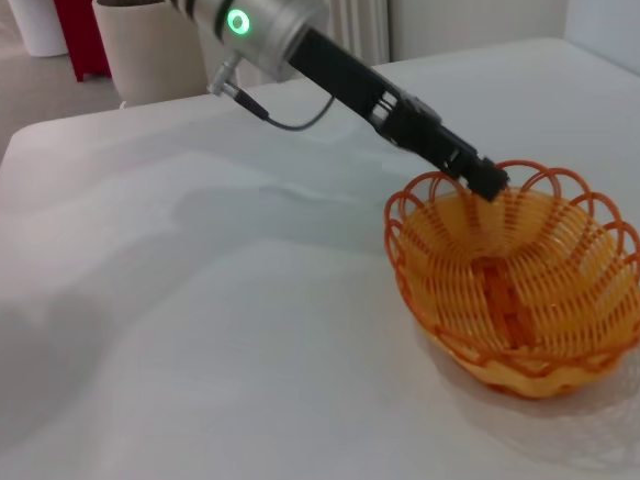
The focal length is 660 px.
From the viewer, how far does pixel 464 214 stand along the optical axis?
15.82 inches

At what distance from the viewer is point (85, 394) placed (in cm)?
34.0

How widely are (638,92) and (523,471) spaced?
0.431m

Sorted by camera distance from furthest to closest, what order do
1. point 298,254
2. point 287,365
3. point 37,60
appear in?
point 37,60
point 298,254
point 287,365

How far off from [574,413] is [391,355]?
0.296 ft

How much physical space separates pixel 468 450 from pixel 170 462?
5.12 inches

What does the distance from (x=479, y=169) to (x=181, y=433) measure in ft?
0.662

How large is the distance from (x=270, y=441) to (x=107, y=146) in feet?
1.277

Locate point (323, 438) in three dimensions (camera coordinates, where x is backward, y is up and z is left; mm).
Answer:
(-298, -89, -2)

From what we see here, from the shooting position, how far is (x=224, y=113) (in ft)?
2.123

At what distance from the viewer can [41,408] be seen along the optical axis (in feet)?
1.101

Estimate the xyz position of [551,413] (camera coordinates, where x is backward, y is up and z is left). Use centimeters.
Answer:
(-29.7, -7.8, -10.4)

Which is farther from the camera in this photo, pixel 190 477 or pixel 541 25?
pixel 541 25

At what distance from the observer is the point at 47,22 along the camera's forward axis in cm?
250.5

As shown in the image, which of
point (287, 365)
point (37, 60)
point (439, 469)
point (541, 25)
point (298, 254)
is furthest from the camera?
point (37, 60)

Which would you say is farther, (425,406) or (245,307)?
(245,307)

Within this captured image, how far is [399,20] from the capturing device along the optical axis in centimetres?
144.4

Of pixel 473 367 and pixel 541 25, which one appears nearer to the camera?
pixel 473 367

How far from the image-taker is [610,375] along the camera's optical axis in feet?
1.024

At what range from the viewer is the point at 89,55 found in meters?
2.326

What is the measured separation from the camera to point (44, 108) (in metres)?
2.154

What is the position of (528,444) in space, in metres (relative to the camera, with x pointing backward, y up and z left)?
(-0.284, -0.087, -0.089)

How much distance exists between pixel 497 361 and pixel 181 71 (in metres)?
1.603
